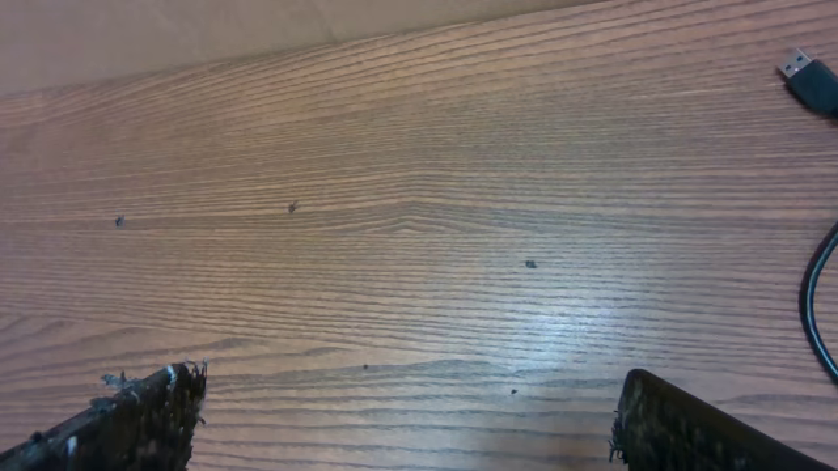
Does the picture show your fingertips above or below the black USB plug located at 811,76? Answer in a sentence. In the picture, the fingertips are below the black USB plug located at 811,76.
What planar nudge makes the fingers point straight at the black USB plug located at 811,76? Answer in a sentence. Lining the jaws up with the black USB plug located at 811,76 requires a translation of 223 mm right and 53 mm up.
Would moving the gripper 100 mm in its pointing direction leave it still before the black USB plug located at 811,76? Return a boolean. True
